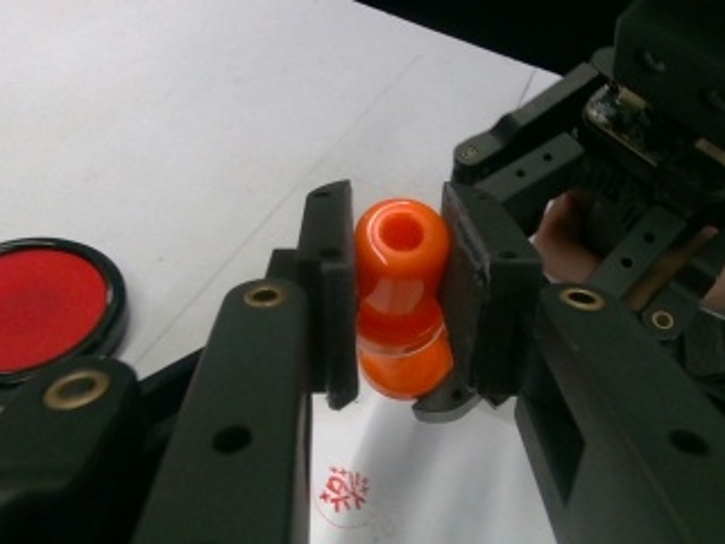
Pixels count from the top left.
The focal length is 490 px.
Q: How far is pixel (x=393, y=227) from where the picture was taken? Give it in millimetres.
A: ~94 millimetres
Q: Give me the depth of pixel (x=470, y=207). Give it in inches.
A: ~3.7 inches
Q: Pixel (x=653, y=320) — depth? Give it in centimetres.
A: ~12.7 centimetres
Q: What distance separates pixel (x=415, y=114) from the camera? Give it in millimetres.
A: ~345 millimetres
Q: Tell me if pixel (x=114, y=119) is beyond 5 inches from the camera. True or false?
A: True
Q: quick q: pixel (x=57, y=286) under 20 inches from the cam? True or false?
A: True
